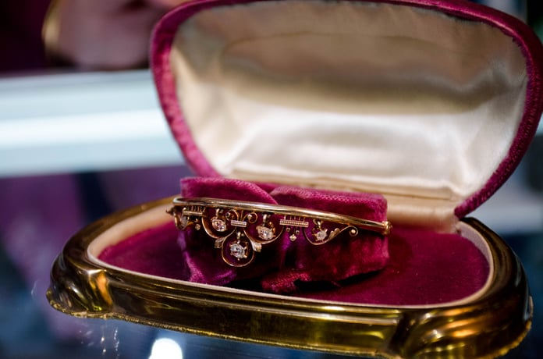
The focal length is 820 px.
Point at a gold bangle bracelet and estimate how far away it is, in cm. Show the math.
Location: (262, 224)
Edge pixels: (175, 221), (390, 229)
Span in pixels = sqrt((390 - 175)^2 + (229 - 221)^2) = 215 px
True span: about 6.1 cm
Distance = focal length * true span / span in pixels = 820 * 6.1 / 215 = 23.3 cm
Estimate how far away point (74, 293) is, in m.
0.24
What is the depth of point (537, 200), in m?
0.33
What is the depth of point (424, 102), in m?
0.29
